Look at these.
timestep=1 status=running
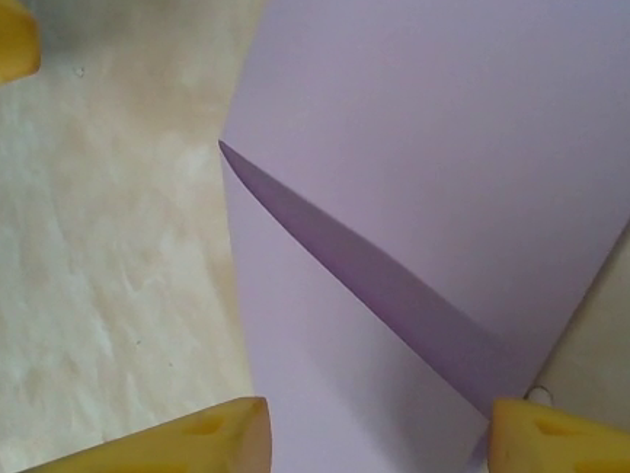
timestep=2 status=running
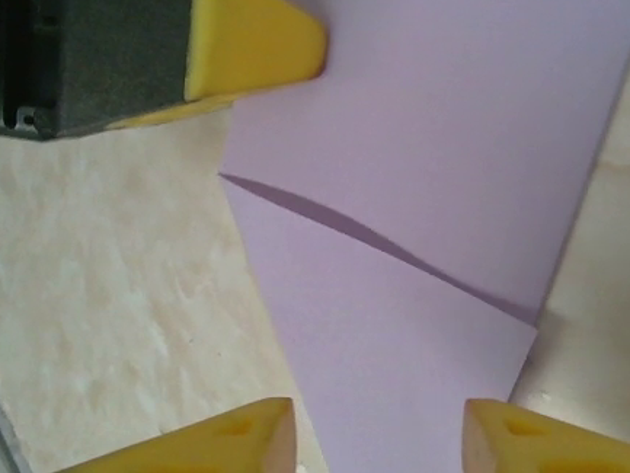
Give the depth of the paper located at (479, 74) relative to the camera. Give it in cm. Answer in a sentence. It's about 14.6 centimeters away.
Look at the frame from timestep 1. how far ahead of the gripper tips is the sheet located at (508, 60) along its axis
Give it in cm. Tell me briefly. About 4.0 centimeters.
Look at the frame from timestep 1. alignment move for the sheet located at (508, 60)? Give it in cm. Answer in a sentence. You'd go 2.4 centimeters to the right and 5.1 centimeters up.
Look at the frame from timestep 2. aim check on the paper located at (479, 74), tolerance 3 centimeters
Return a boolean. false
